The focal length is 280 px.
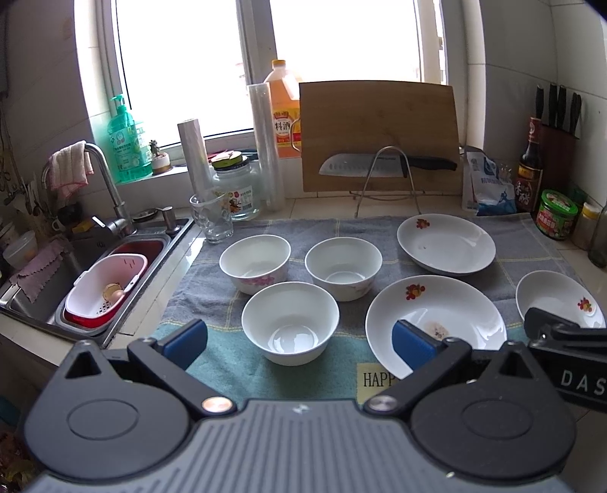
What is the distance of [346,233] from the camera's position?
0.553m

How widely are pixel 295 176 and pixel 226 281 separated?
0.349 metres

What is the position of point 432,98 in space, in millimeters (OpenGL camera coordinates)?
(296, 355, -520)

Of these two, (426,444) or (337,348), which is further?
(337,348)

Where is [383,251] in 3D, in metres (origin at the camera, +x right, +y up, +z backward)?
(0.146, 0.002, -0.490)

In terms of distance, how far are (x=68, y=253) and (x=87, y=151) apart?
45.5 cm

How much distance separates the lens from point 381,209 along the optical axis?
620mm

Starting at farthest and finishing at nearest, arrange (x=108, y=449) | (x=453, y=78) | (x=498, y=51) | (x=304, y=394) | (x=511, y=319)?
1. (x=453, y=78)
2. (x=498, y=51)
3. (x=511, y=319)
4. (x=304, y=394)
5. (x=108, y=449)

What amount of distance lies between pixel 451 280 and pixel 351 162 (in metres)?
0.333

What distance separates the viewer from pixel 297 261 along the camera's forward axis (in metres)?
0.490

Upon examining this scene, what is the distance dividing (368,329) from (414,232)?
0.862 ft

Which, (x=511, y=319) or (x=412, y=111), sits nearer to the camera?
(x=511, y=319)

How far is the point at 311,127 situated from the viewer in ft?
1.880

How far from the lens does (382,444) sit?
47mm

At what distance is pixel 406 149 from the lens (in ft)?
1.819

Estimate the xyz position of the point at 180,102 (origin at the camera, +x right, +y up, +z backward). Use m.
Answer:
(-0.389, 0.480, -0.742)

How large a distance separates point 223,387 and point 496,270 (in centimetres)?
46.8

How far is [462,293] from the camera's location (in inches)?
14.00

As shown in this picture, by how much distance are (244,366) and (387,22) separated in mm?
888

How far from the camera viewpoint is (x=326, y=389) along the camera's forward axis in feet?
0.950

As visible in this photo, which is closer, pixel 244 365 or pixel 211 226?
pixel 244 365

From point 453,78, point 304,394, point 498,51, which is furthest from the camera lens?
point 453,78

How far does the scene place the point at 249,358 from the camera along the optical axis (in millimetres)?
333
